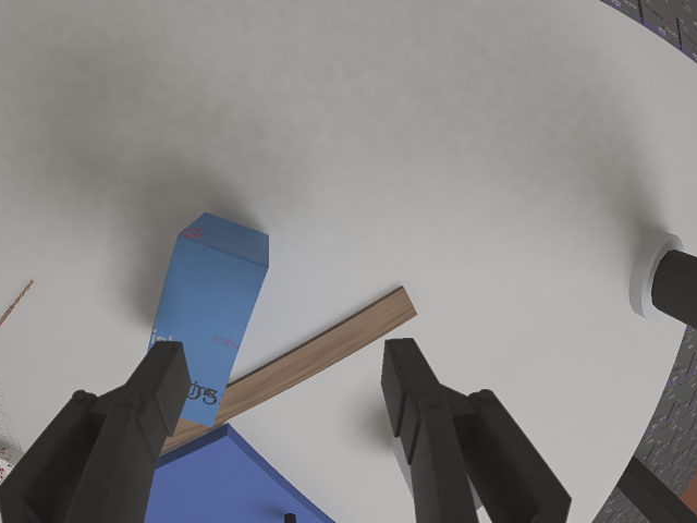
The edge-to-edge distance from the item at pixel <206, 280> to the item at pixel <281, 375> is 0.017m.
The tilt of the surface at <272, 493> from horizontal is 0 degrees.
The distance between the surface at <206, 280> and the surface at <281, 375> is 0.114m.
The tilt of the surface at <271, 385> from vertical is 90 degrees.
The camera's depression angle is 71 degrees.
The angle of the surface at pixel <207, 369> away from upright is 90 degrees.
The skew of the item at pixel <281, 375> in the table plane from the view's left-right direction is 29 degrees.
